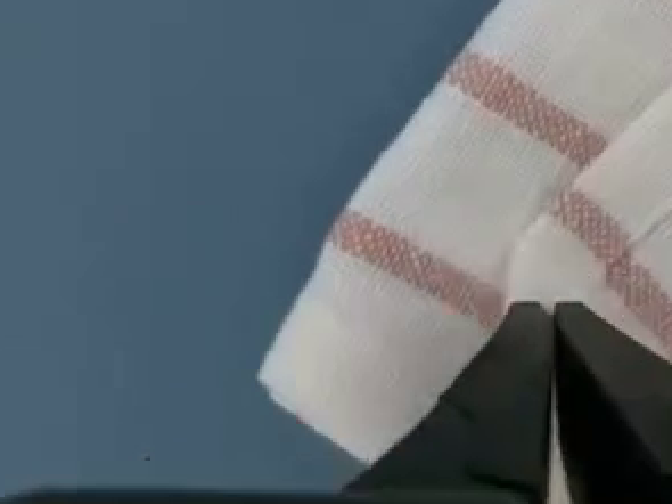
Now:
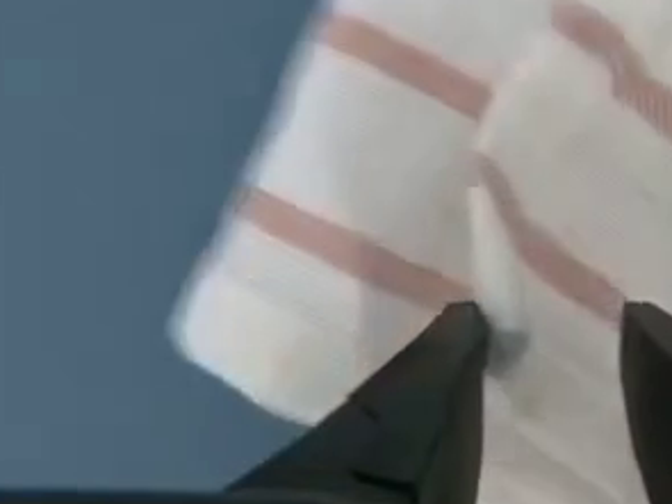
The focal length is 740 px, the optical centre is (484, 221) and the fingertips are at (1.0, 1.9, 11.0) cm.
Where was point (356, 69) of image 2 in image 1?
[478, 110]
